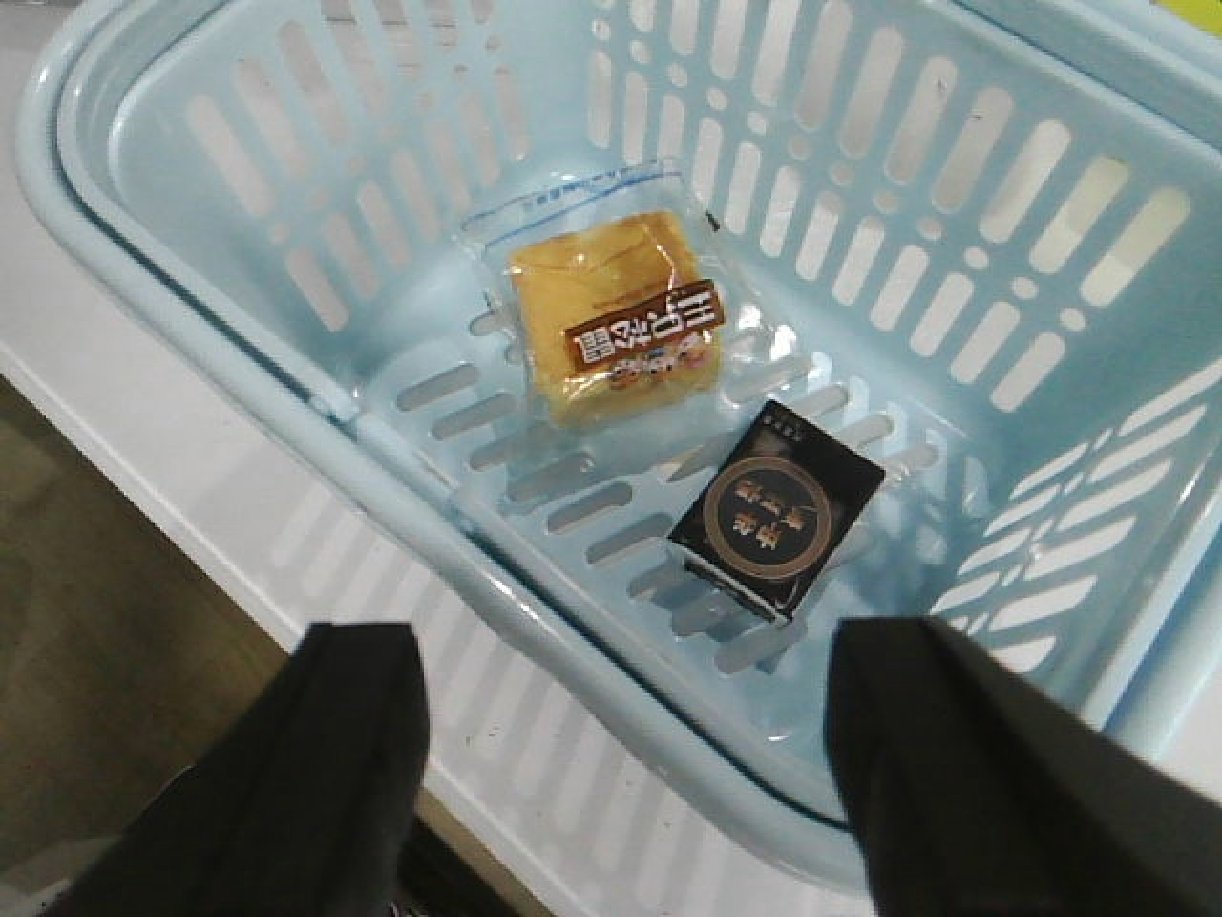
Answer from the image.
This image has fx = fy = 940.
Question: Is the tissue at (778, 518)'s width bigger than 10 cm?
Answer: No.

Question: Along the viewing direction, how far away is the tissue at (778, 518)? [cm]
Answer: 36 cm.

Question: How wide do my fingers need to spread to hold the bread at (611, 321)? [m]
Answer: 0.08 m.

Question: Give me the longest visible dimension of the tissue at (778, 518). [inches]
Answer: 3 in.

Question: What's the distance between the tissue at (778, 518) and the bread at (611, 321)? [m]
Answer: 0.10 m.

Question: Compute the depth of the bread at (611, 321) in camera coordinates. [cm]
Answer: 37 cm.

